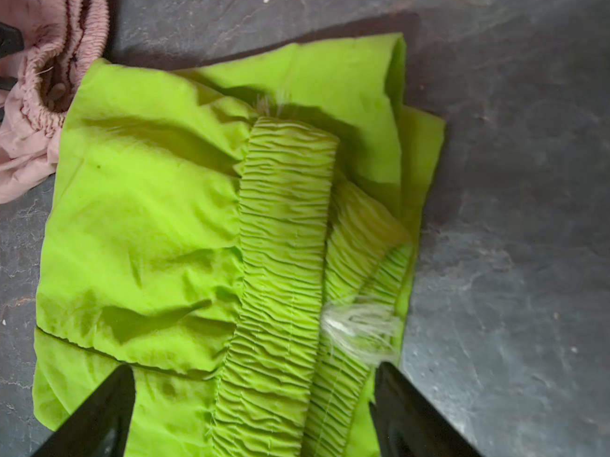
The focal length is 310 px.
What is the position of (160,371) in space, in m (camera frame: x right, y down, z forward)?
(-0.084, 0.077, 0.175)

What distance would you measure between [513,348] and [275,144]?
147mm

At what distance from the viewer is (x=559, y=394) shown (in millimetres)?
169

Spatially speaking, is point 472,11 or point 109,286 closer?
point 472,11

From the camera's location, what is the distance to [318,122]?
172 mm

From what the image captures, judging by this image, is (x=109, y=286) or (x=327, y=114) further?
(x=109, y=286)

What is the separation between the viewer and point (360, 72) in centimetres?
16.1

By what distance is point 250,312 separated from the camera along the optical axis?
16.4 centimetres

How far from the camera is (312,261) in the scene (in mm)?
156

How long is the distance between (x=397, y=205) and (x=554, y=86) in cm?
8.6

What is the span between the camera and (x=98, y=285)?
0.201 meters

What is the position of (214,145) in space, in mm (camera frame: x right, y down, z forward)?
(-55, -47, 180)

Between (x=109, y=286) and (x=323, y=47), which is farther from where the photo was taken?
(x=109, y=286)

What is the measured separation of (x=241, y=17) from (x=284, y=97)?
86mm

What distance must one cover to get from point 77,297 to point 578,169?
11.71 inches

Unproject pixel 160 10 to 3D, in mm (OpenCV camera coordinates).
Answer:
(-121, -172, 236)

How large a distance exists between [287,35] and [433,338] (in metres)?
0.191

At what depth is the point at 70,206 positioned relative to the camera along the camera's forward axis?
0.675ft

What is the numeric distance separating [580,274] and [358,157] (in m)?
0.107

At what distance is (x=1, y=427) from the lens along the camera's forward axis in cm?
31.7

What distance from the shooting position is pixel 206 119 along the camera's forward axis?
0.179 m
